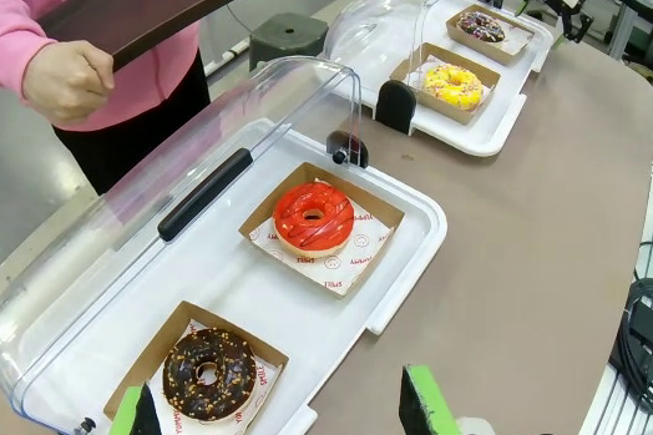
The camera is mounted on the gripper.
1. After a horizontal mirror of the image, is the yellow donut at column 454, row 85 found to the left or right of the red-glazed donut at column 314, row 216?
Left
2. The chocolate donut at column 218, row 348 would fall on which page of a book spread, left or right, if the image is printed as-is?
Left
3. To make the chocolate donut at column 218, row 348 bump the yellow donut at column 454, row 85 by a sideways shove, should the shove go leftward or rightward, as the camera sees it?
Rightward
4. Compared with the chocolate donut at column 218, row 348, does the yellow donut at column 454, row 85 have more room between it and the photo's bottom edge?
Yes
